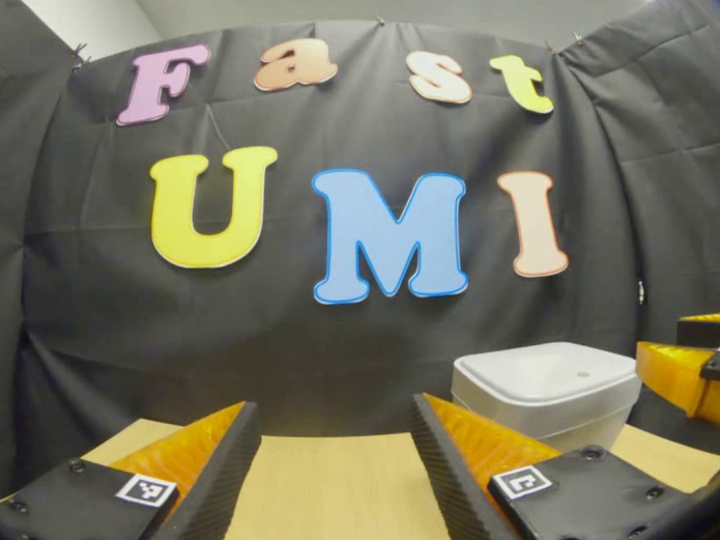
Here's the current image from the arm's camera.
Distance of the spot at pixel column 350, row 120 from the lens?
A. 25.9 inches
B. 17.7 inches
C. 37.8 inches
A. 25.9 inches
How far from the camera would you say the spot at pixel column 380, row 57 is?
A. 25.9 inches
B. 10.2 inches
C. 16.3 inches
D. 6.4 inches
A. 25.9 inches
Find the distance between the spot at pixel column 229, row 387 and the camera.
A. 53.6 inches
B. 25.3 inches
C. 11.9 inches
B. 25.3 inches
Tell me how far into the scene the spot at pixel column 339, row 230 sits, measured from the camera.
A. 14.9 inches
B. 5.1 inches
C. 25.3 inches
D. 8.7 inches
C. 25.3 inches
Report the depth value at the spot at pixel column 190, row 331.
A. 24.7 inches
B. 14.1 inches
A. 24.7 inches
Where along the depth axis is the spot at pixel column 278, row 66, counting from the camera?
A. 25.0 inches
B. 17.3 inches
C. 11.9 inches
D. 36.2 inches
A. 25.0 inches
